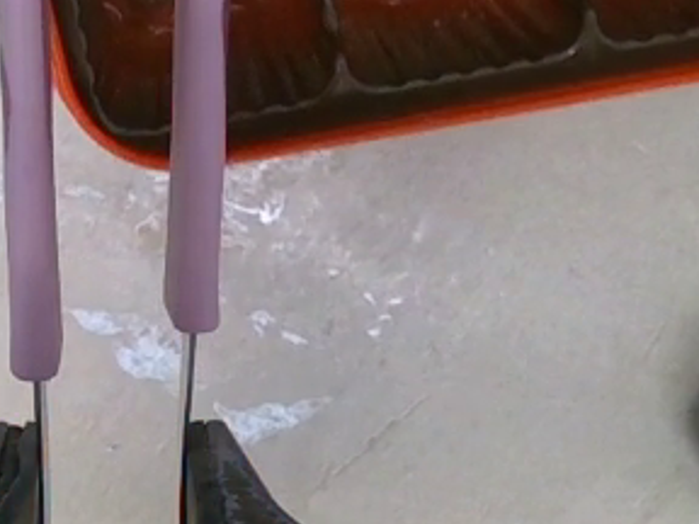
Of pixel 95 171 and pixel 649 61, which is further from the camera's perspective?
pixel 95 171

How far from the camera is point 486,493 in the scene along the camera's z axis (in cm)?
31.2

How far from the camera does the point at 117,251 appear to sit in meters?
0.25

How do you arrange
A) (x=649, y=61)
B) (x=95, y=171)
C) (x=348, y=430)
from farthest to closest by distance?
(x=348, y=430) > (x=95, y=171) > (x=649, y=61)

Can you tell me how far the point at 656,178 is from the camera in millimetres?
267

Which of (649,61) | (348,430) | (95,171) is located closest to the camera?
(649,61)

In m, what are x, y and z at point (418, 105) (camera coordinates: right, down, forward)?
(0.011, -0.027, 0.183)

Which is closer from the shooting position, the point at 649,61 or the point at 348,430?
the point at 649,61

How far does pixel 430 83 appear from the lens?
0.611 ft

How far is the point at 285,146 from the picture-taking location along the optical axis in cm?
18.0

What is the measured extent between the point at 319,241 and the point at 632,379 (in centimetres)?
9.9

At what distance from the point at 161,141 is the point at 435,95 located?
0.157 feet

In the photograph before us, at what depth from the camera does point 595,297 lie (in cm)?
28.2

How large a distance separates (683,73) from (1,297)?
0.523 feet

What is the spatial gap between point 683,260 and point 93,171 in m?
0.15

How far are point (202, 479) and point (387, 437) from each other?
0.596 feet

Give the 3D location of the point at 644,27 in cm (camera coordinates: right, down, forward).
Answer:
(5.0, -4.1, 19.3)

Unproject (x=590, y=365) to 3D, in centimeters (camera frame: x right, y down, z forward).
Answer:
(6.3, 2.8, 29.4)

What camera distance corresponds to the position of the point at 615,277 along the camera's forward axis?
280 millimetres

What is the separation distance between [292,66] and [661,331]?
145mm

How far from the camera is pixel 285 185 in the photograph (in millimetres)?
249

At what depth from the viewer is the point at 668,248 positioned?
27.8cm
